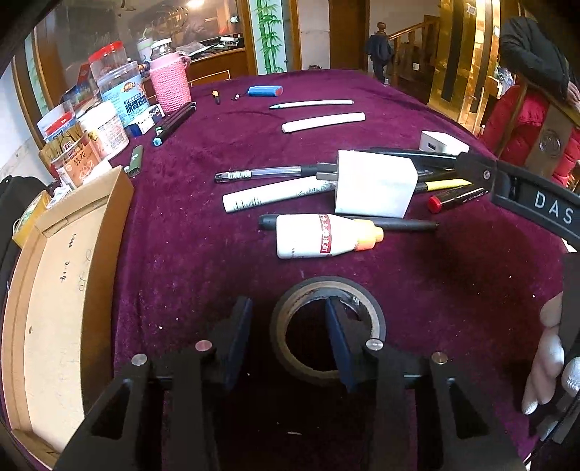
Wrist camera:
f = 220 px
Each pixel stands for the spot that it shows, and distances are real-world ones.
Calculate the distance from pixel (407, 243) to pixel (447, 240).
~0.041 meters
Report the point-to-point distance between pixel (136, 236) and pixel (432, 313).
~0.240 meters
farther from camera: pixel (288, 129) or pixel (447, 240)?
pixel (288, 129)
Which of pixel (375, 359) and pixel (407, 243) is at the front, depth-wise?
pixel (375, 359)
